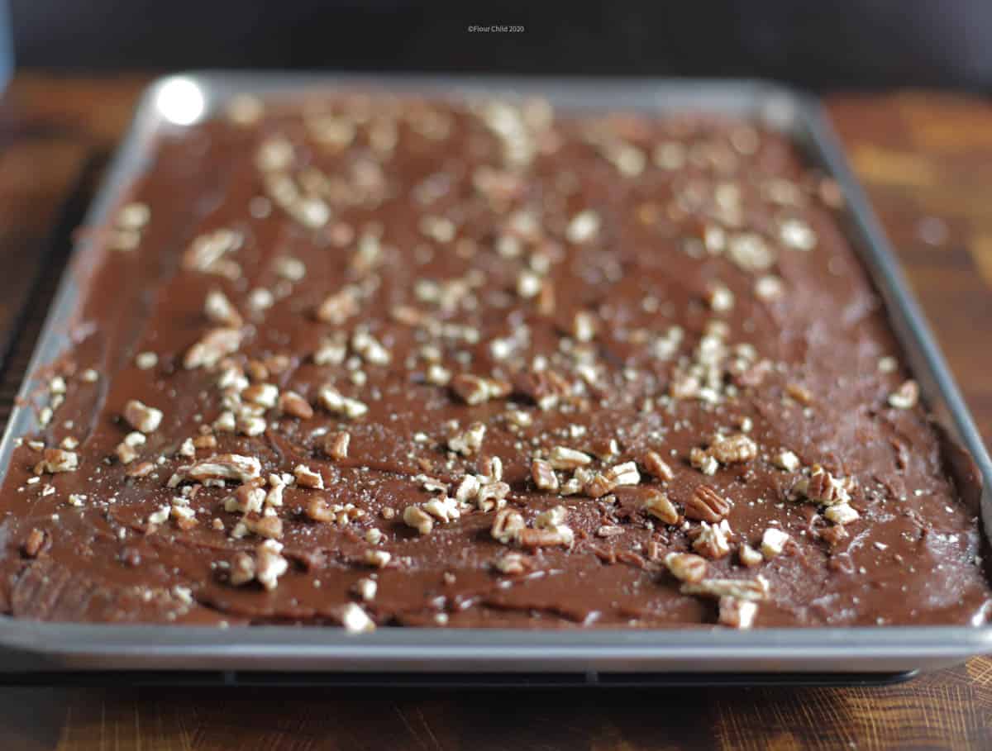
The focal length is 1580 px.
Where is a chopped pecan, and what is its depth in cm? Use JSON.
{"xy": [730, 588], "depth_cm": 51.2}
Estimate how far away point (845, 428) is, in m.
0.588
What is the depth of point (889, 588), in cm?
52.3
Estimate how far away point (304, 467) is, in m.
0.554
